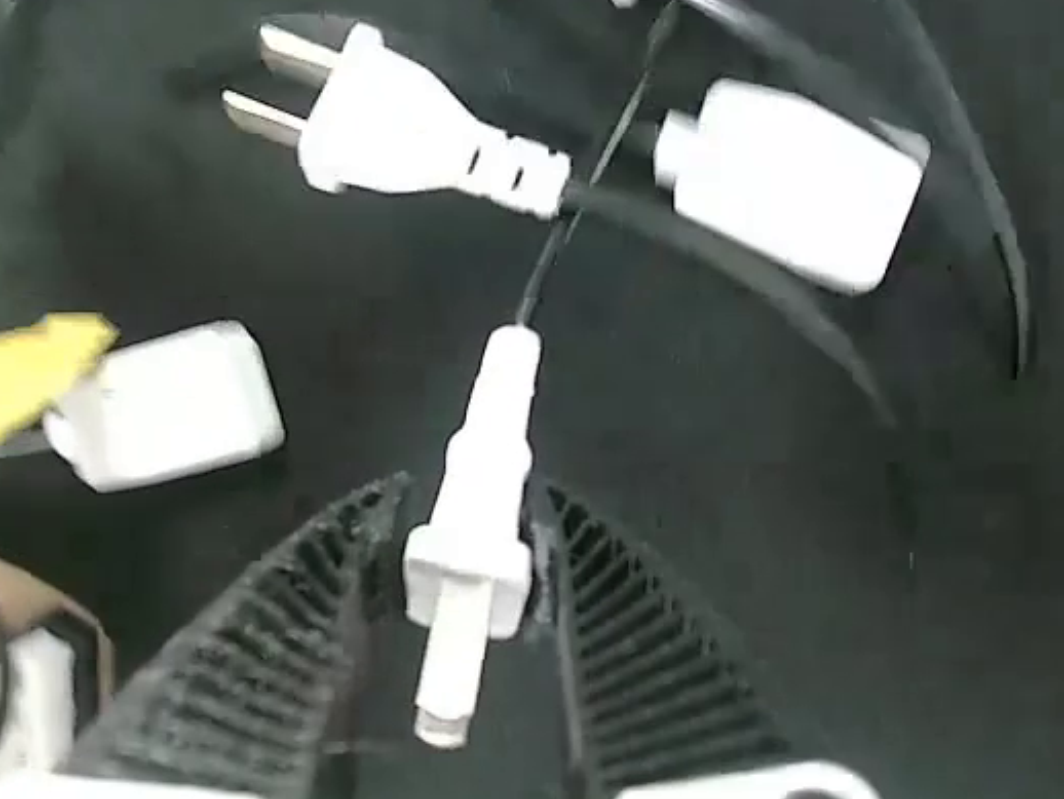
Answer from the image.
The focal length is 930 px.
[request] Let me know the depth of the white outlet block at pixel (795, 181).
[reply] 203 millimeters.
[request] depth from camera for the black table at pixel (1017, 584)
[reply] 229 millimeters.
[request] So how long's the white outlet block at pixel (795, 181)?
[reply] 59 millimeters.
